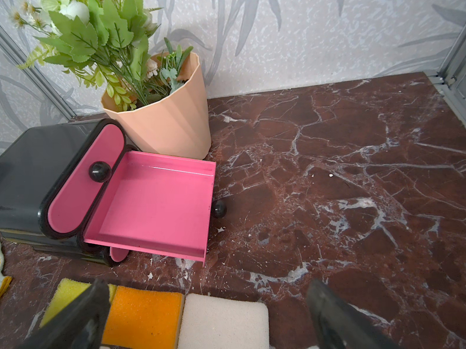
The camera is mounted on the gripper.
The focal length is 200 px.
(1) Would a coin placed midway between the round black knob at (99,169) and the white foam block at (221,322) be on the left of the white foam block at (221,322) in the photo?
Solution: yes
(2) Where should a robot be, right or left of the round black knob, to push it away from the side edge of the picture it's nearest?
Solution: left
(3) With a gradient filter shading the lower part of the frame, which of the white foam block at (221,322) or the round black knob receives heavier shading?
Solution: the white foam block
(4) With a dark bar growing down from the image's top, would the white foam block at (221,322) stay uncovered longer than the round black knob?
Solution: yes
